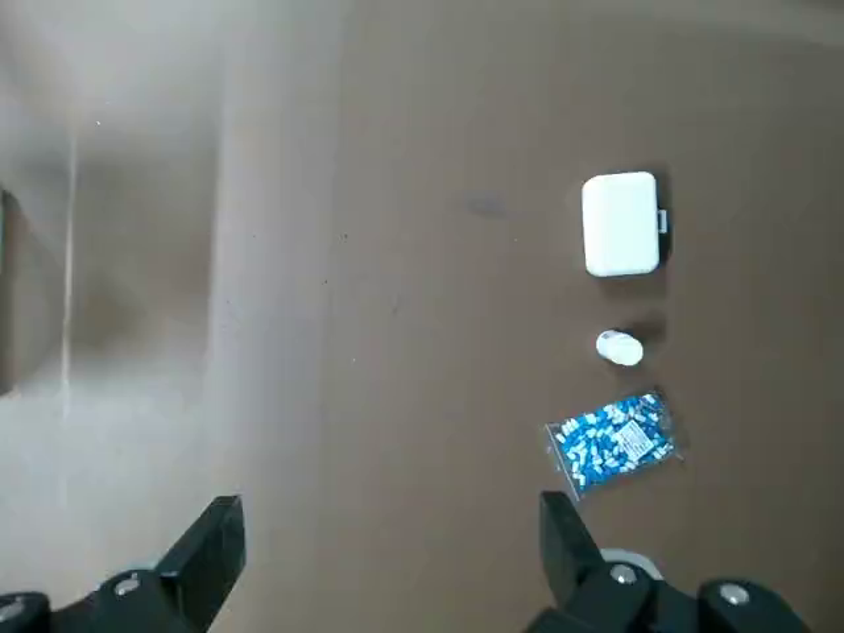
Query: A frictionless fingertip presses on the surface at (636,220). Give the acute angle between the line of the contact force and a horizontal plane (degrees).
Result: 87
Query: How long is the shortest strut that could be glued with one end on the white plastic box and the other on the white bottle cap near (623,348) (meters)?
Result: 0.06
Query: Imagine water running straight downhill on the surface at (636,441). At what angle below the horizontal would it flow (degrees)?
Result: 4
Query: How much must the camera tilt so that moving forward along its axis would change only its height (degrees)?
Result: 5
